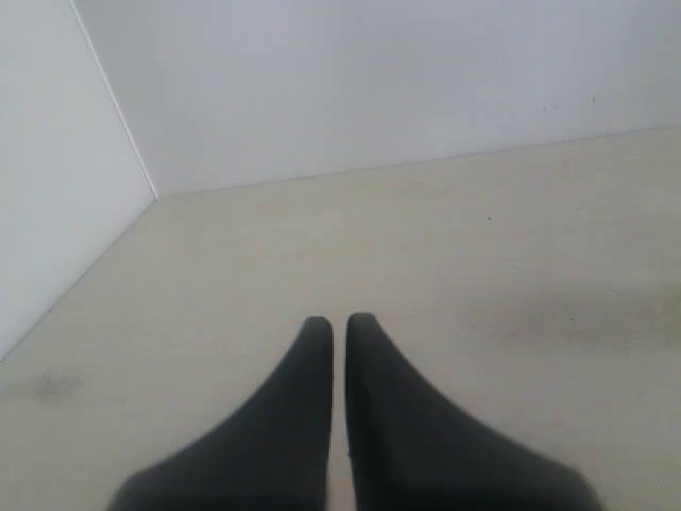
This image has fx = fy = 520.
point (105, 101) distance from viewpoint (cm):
68.6
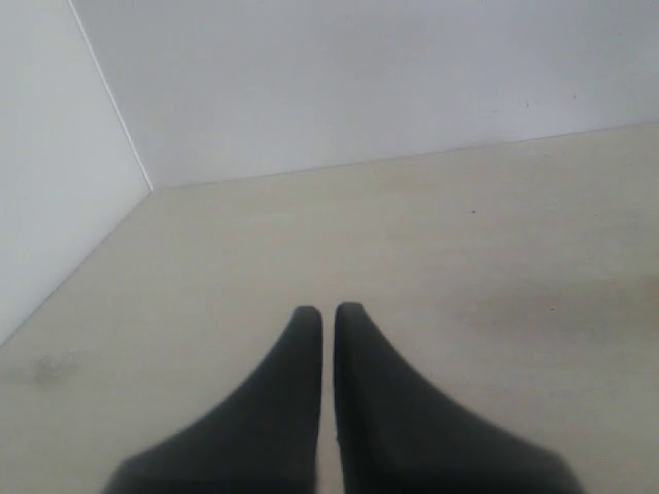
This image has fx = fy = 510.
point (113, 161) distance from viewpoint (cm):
69.5
